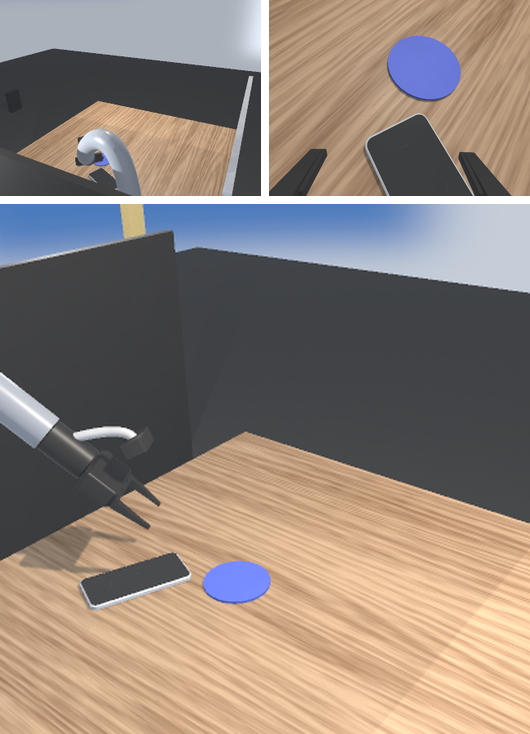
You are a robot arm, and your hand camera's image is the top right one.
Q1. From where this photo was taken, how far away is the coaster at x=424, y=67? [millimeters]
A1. approximately 222 millimetres

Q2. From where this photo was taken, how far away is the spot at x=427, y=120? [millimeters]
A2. approximately 191 millimetres

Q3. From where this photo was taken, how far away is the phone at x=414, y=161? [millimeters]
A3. approximately 170 millimetres

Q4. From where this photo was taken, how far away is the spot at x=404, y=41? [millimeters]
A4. approximately 236 millimetres

